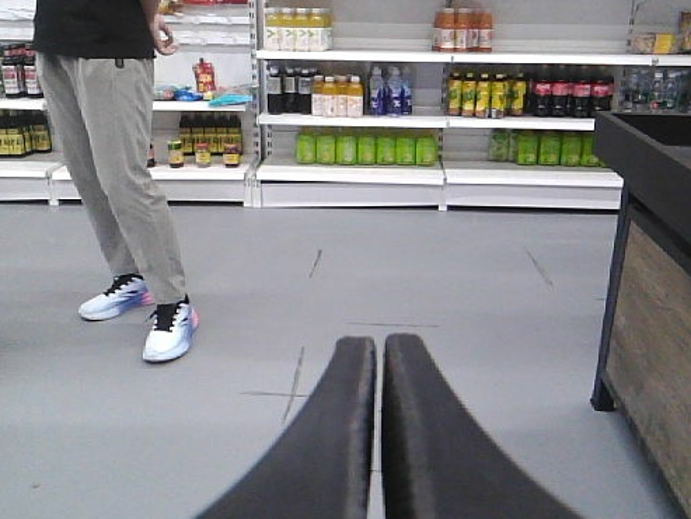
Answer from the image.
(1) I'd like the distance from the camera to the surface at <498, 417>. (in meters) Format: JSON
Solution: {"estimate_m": 1.73}
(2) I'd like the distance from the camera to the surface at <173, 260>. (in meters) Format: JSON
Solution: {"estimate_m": 2.06}
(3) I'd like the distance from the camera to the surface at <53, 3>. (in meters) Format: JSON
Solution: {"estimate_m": 1.74}
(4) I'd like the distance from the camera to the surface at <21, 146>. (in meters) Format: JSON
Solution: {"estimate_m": 3.47}
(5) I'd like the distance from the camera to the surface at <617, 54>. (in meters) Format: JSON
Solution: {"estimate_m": 3.27}
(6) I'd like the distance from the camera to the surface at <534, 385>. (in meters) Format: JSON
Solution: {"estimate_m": 1.87}
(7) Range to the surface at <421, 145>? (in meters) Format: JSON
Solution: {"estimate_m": 3.34}
